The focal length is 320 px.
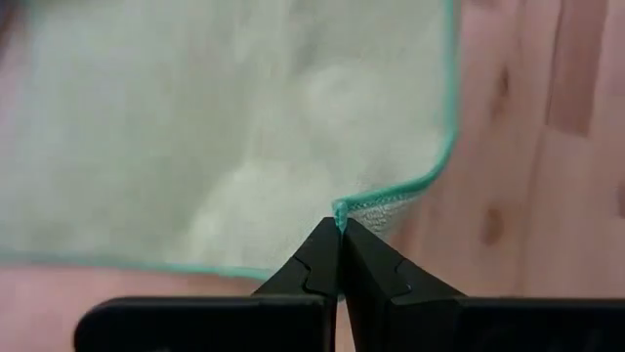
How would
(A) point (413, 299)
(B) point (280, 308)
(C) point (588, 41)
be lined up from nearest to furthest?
1. (B) point (280, 308)
2. (A) point (413, 299)
3. (C) point (588, 41)

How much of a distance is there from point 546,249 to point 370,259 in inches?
10.12

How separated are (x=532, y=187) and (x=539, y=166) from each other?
19 mm

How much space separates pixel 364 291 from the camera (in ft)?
0.24

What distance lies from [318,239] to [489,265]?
0.736 ft

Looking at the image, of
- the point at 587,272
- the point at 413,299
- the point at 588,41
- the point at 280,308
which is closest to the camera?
the point at 280,308

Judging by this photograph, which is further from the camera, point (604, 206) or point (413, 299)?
point (604, 206)

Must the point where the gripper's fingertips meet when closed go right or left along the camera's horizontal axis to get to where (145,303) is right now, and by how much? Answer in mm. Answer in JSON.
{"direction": "left", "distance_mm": 28}

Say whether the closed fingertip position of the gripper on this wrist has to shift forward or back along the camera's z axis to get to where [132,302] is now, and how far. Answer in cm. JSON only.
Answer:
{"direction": "back", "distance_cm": 7.6}

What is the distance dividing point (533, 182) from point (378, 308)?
265mm

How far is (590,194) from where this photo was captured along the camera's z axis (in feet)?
0.86

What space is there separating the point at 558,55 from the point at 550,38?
17 millimetres

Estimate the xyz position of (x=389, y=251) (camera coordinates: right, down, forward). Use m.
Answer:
(0.018, 0.018, 0.078)

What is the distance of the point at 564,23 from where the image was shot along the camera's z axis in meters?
0.29

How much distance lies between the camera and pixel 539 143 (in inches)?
10.60

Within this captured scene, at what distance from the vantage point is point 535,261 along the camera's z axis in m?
0.26

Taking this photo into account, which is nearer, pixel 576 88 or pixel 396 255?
pixel 396 255

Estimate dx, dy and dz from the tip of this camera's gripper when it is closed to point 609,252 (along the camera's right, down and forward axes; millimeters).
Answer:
(231, 41, 146)

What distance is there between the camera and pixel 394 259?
0.241ft

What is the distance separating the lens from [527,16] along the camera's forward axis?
0.29 meters

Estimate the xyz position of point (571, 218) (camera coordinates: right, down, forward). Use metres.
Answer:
(0.214, 0.033, 0.260)

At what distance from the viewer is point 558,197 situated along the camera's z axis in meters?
0.26

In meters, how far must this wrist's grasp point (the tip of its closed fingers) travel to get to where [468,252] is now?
0.19

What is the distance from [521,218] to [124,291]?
31.0 centimetres

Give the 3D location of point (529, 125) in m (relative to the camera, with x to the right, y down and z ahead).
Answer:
(0.186, -0.046, 0.271)

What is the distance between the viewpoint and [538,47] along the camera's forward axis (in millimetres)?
282

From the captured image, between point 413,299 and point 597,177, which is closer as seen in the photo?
point 413,299
